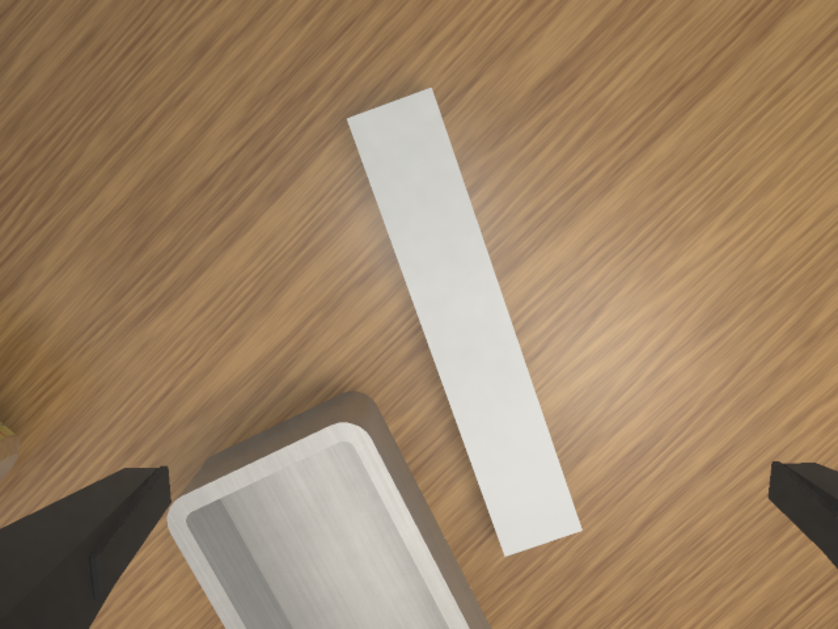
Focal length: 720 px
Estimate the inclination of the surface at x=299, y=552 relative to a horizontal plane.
0°
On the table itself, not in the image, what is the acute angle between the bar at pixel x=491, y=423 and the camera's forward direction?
16°
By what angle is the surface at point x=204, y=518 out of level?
90°
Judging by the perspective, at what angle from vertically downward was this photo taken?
9°
